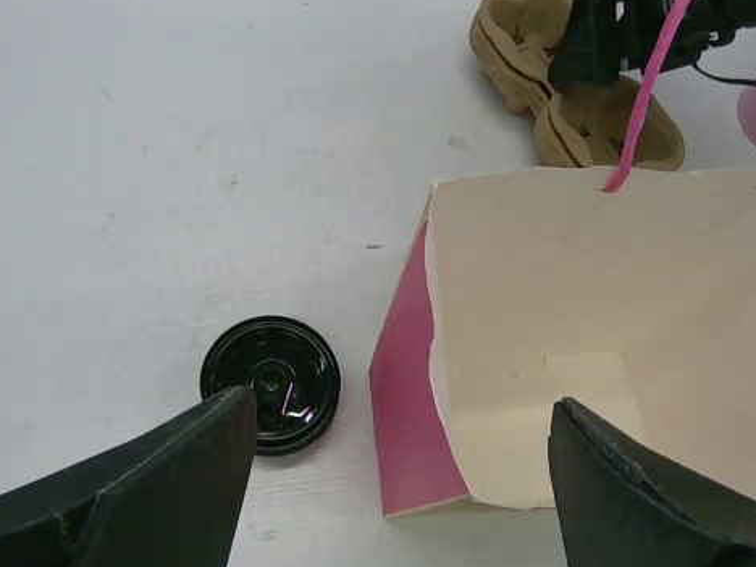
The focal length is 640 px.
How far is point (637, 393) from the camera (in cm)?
50.4
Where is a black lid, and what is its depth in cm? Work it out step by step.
Position in the image: (272, 354)
Endpoints: (227, 331), (323, 430)
Span in pixels = √((323 - 227)² + (430 - 331)²) = 138 px
Physical span ≈ 9.1 cm
Depth = focal length × physical span / span in pixels = 640 × 9.1 / 138 = 42.2 cm
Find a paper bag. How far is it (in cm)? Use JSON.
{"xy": [745, 327], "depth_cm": 36.8}
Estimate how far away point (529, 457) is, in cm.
47.5
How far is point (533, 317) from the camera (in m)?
0.401
